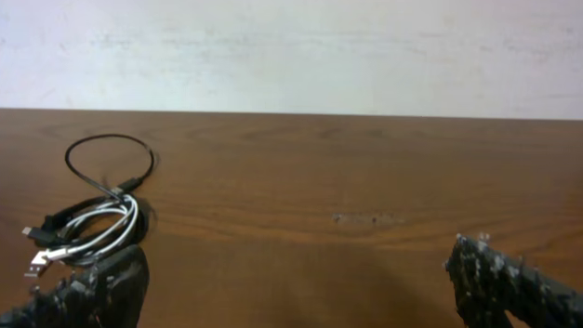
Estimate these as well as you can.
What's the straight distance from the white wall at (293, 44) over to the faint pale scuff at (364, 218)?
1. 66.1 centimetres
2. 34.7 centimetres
2
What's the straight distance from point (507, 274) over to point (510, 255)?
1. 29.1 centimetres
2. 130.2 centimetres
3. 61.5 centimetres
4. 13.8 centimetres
1
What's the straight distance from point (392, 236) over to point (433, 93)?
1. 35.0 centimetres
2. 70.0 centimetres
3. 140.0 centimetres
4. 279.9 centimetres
1
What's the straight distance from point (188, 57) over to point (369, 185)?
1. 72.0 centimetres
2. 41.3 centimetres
2
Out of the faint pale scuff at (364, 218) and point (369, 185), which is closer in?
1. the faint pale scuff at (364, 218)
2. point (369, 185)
1
